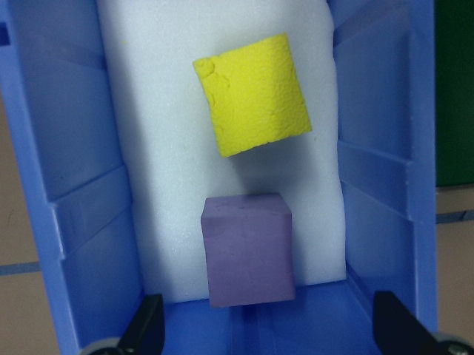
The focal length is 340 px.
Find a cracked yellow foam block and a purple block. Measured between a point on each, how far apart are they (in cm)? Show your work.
Cracked yellow foam block: at (250, 85), depth ≈ 19.6 cm
Purple block: at (246, 228), depth ≈ 21.7 cm
Difference in the image plane ≈ 8.5 cm
Depth difference = 21.7 - 19.6 = 2.1 cm
Straight-line distance = √(difference in the image plane² + depth difference²) = √(8.5² + 2.1²) = 8.8 cm
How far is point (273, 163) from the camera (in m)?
0.27
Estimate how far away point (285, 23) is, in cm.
25.0
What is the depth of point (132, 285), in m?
0.27
